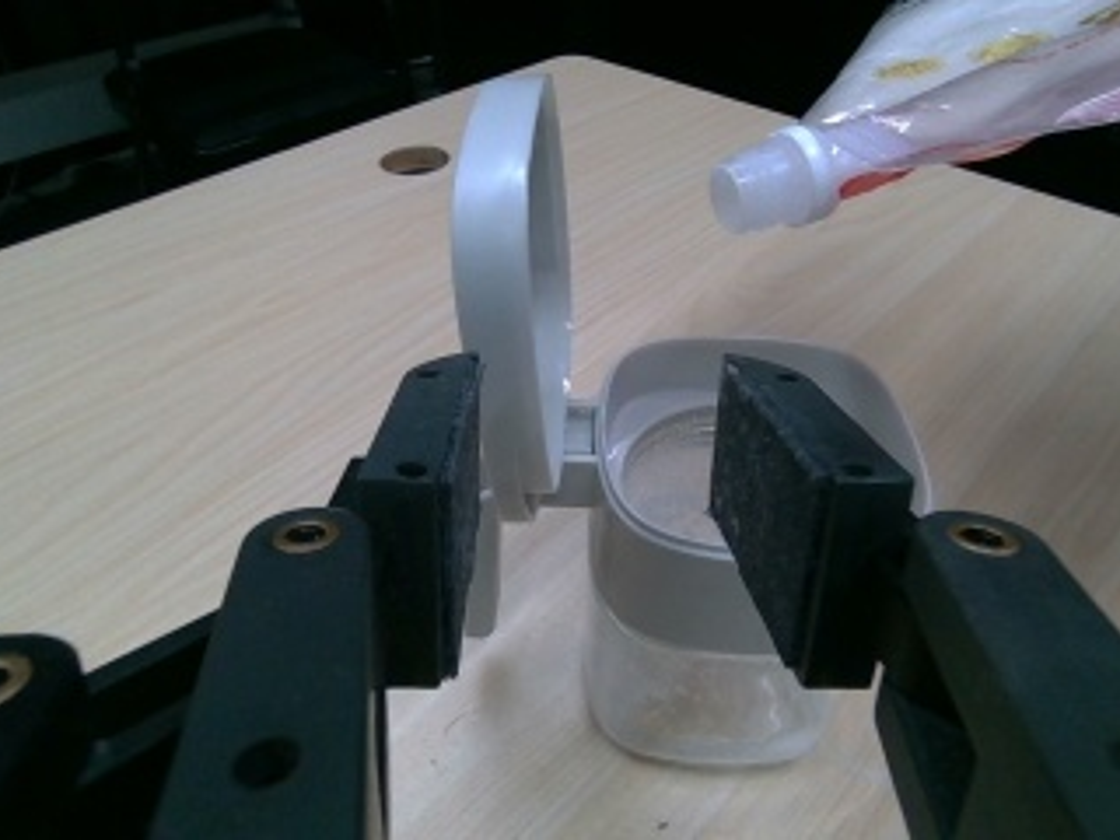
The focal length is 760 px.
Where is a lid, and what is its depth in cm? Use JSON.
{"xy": [509, 232], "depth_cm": 11.4}
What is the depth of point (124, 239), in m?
0.457
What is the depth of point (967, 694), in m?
0.061
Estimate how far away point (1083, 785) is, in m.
0.048
